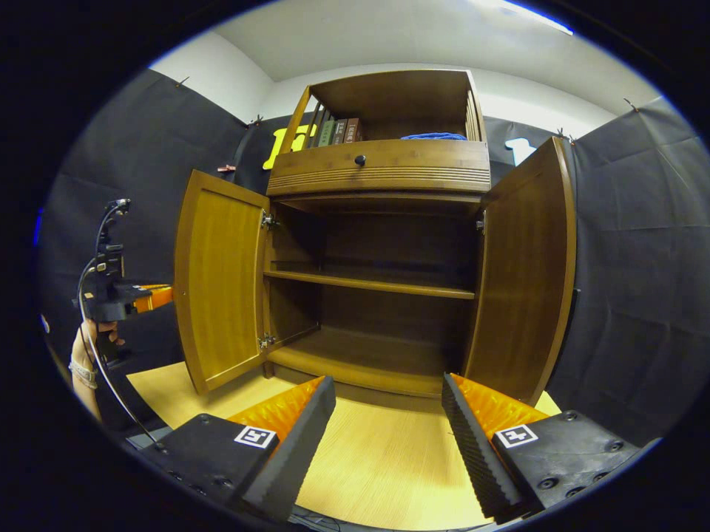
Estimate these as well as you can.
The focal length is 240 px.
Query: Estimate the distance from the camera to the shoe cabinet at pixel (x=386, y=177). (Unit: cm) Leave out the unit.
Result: 47.7
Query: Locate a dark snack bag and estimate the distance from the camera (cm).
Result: not in the image
